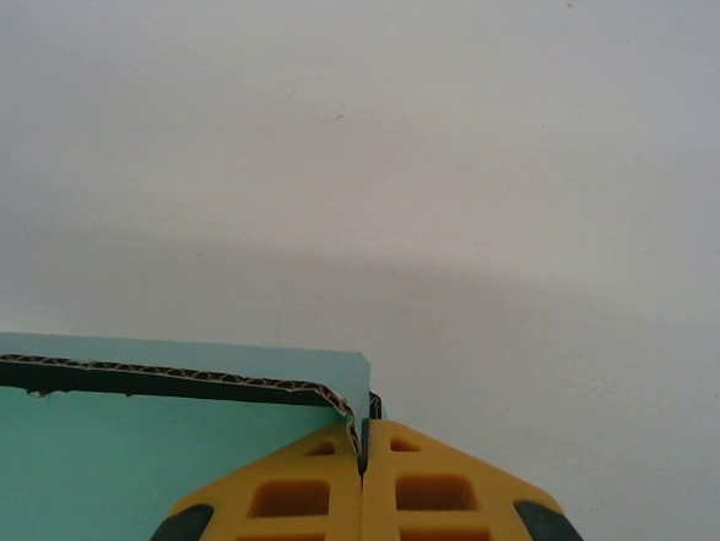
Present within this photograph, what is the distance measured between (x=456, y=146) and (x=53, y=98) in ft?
0.891

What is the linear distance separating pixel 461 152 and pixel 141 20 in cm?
26.7

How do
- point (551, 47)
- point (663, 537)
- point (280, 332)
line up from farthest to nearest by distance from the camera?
point (551, 47), point (280, 332), point (663, 537)

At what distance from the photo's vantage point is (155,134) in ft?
0.969

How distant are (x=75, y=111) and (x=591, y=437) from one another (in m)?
0.351

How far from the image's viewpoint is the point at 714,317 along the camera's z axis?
20.6cm

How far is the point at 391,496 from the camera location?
0.217ft

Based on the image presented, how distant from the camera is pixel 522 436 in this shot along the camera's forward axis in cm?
19.2

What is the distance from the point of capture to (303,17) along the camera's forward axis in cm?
33.6

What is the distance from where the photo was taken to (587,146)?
0.844ft

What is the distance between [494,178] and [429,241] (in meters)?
0.053

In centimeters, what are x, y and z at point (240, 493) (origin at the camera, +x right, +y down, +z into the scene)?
(-1.7, 3.1, 6.7)

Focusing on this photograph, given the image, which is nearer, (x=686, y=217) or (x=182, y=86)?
(x=686, y=217)

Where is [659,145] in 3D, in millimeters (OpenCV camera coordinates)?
(161, -67, 253)

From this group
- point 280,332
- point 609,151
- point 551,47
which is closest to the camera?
point 280,332

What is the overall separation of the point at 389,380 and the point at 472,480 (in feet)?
0.459

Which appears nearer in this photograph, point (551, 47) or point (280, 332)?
point (280, 332)

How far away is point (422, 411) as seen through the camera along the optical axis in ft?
0.657

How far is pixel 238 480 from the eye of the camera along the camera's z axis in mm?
71

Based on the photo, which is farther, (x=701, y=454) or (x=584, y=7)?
(x=584, y=7)

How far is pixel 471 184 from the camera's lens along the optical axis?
0.253 metres

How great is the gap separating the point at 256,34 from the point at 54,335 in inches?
9.18

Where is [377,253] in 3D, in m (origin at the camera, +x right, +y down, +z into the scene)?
(0.009, -0.008, 0.239)
